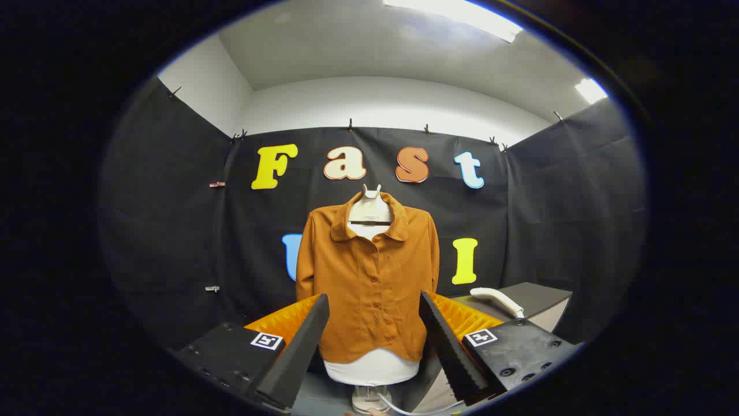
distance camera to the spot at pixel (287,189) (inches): 35.3
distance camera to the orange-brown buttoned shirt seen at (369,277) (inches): 20.0
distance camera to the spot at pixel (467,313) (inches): 3.9
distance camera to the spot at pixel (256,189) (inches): 34.0
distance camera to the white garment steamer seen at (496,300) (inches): 19.9
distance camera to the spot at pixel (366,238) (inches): 20.6
